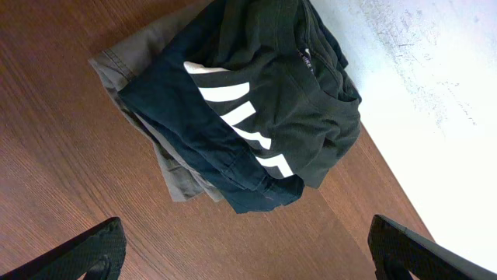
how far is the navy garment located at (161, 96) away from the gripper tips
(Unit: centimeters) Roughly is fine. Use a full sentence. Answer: Measured from the fingertips, the navy garment located at (161, 96) is 22 centimeters away.
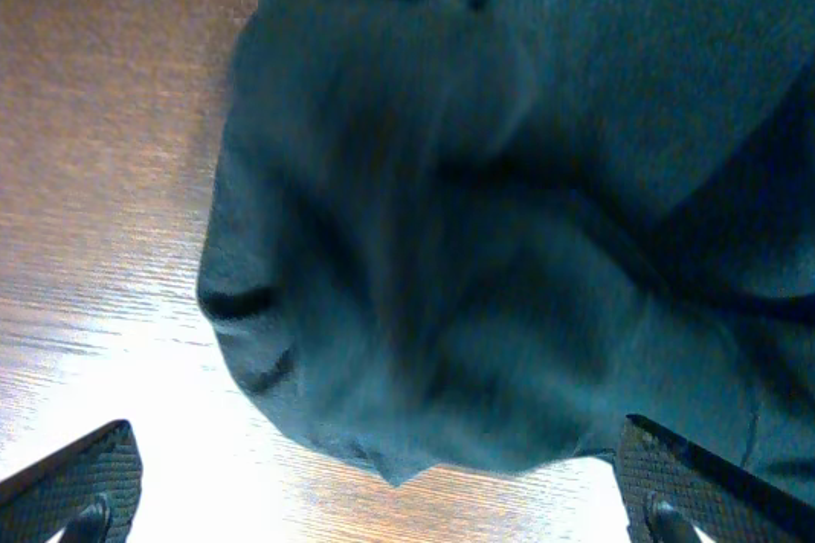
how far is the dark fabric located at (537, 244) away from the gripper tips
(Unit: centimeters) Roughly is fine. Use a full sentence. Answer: Measured from the fingertips, the dark fabric located at (537, 244) is 9 centimeters away.
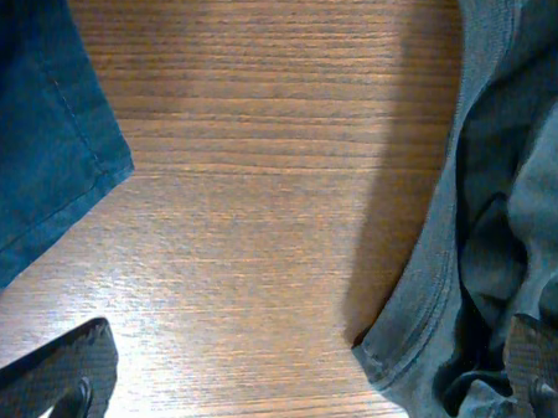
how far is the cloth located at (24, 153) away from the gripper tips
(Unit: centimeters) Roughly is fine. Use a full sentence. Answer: Measured from the fingertips, the cloth located at (24, 153) is 10 centimeters away.
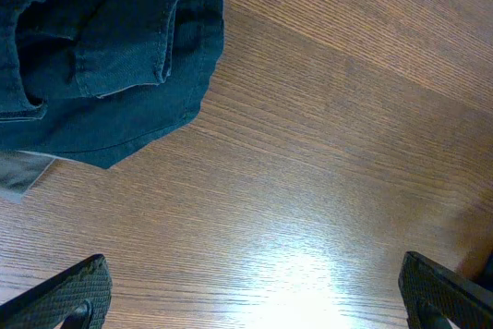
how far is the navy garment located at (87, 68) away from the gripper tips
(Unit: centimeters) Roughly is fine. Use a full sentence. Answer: Measured from the fingertips, the navy garment located at (87, 68) is 11 centimeters away.
